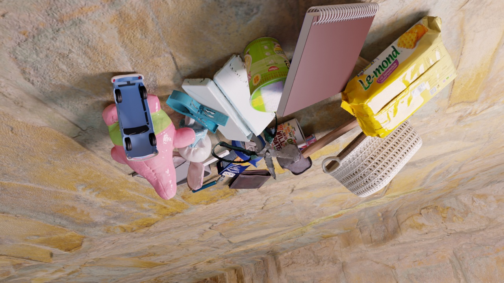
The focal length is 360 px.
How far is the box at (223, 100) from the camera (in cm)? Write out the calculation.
Edges: (218, 70), (257, 136)
True span across the line of sight ≈ 15.5 cm
Apparent span = sqrt((257 - 218)^2 + (136 - 70)^2) = 77 px
Depth = focal length * true span / apparent span = 360 * 15.5 / 77 = 72.5 cm
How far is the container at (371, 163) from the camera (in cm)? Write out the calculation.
Edges: (339, 182), (414, 128)
True span across the line of sight ≈ 23.8 cm
Apparent span = sqrt((414 - 339)^2 + (182 - 128)^2) = 92 px
Depth = focal length * true span / apparent span = 360 * 23.8 / 92 = 93.1 cm
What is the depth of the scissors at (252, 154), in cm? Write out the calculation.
Edges: (212, 154), (277, 124)
True span across the line of sight ≈ 16.6 cm
Apparent span = sqrt((277 - 212)^2 + (154 - 124)^2) = 72 px
Depth = focal length * true span / apparent span = 360 * 16.6 / 72 = 83.0 cm
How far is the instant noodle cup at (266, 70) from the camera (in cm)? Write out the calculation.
Edges: (263, 37), (274, 112)
True span across the line of sight ≈ 13.6 cm
Apparent span = sqrt((274 - 263)^2 + (112 - 37)^2) = 76 px
Depth = focal length * true span / apparent span = 360 * 13.6 / 76 = 64.4 cm
